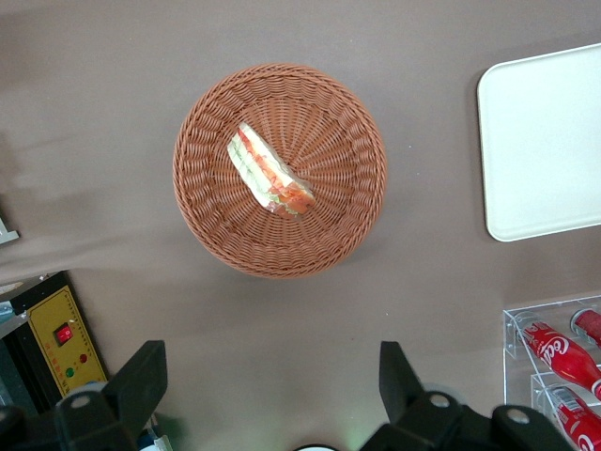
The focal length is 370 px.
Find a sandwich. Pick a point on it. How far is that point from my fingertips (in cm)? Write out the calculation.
Where the fingertips would meet: at (276, 347), depth ≈ 16.3 cm
Sandwich: at (270, 177), depth ≈ 43.8 cm
Forward = object depth - fingertip depth = 43.8 - 16.3 = 27.5 cm
Right of the fingertips ≈ -2.6 cm
Down from the fingertips ≈ -11.6 cm
Distance = √(forward² + right² + down²) = √(27.5² + (-2.6)² + (-11.6)²) = 30.0 cm
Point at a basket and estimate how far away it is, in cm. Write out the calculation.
Location: (202, 211)
Edges: (173, 171), (386, 171)
Size in pixels = 386 - 173 = 213 px
Actual size ≈ 29.2 cm
Distance from the camera = focal length × actual size / size in pixels = 370 × 29.2 / 213 = 50.7 cm
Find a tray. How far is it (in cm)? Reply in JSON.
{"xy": [545, 141], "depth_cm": 54.3}
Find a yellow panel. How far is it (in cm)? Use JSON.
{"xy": [61, 338], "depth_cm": 53.5}
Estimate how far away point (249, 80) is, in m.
0.473
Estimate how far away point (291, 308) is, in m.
0.609
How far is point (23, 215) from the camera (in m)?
0.565
